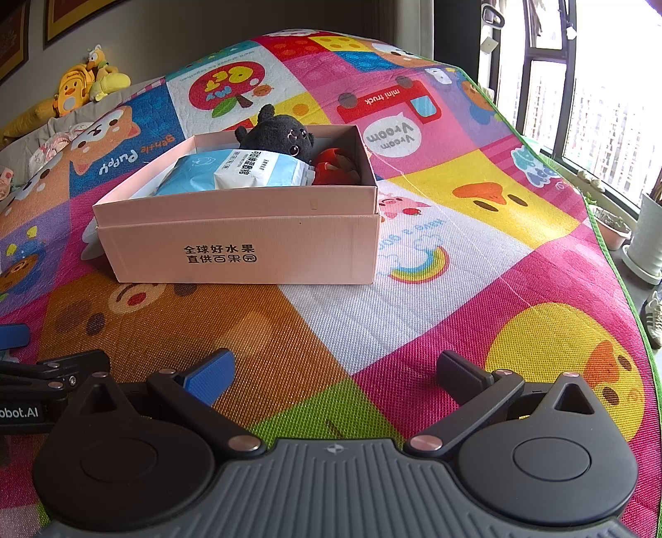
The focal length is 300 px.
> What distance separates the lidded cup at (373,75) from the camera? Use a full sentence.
I'd need a view that shows the lidded cup, and this one doesn't.
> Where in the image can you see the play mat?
(414,315)
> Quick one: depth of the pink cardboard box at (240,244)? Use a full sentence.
The z-distance from the camera to the pink cardboard box at (240,244) is 7.2 in.
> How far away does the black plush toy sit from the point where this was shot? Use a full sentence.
The black plush toy lies at roughly 9.6 in from the camera.
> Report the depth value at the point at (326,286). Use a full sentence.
Measured from the camera, the point at (326,286) is 8.0 in away.
